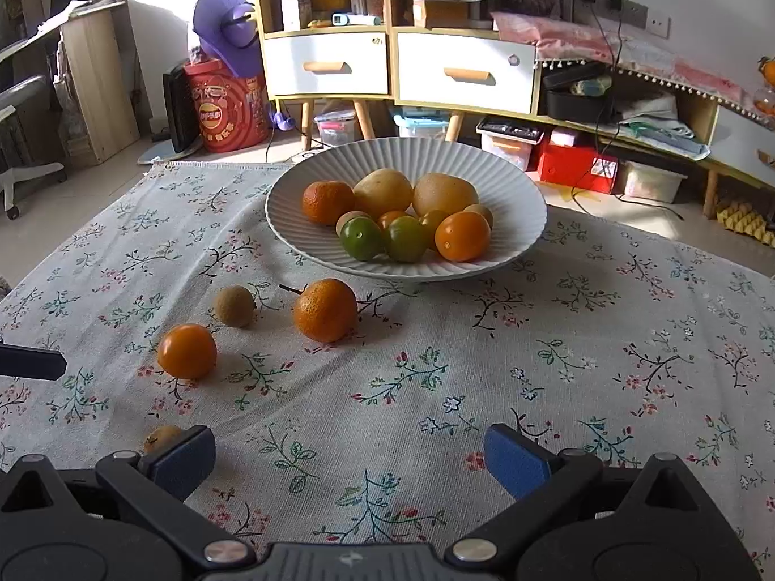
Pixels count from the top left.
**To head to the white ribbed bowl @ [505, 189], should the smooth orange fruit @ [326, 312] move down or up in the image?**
Up.

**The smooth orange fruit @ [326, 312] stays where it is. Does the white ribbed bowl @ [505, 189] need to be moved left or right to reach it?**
Left.

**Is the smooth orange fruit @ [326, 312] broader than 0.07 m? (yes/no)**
No.

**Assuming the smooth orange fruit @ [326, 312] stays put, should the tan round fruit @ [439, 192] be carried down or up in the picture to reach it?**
Down.

